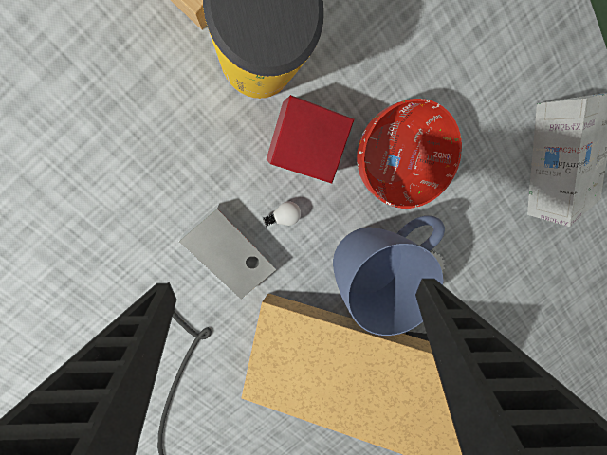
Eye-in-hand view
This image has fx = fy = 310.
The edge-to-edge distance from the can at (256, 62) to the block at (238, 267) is 0.105 metres.
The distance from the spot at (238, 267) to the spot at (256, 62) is 0.194 metres.
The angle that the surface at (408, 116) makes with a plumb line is 36°.
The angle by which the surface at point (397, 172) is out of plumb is 90°.
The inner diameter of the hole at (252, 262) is 0.014 metres.
